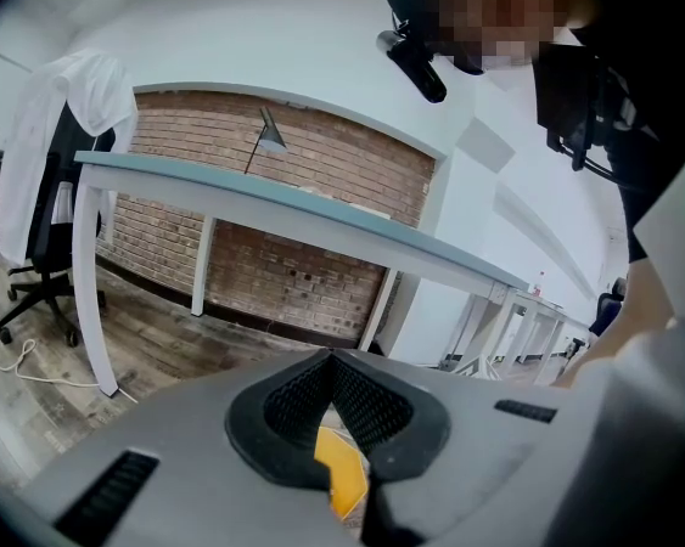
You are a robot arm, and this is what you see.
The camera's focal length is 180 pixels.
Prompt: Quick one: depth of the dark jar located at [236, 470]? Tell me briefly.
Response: There isn't a dark jar in this view.

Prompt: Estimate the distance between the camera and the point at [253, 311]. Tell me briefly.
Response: Looks like 105.2 cm.

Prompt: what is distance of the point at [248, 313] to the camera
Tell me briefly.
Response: It's about 104.9 cm away.

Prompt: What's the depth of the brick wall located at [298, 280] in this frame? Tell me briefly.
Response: It's 105.5 cm away.

